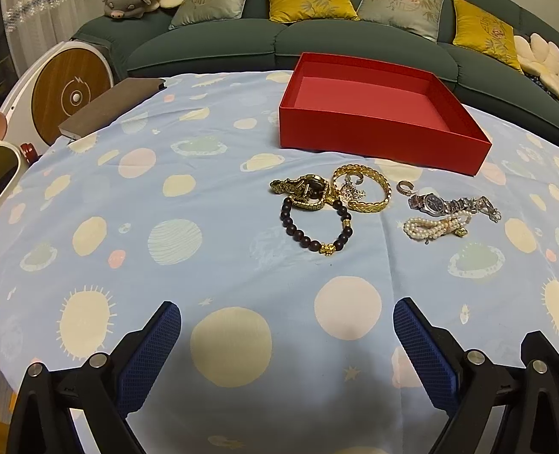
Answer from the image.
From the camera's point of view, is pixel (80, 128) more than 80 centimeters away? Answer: No.
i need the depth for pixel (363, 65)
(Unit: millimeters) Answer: About 375 millimeters.
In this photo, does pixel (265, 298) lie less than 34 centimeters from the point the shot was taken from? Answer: Yes.
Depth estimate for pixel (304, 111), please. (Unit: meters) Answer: About 0.241 meters.
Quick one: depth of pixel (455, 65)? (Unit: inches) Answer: About 27.6 inches.
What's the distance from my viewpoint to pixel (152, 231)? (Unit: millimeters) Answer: About 217 millimeters.
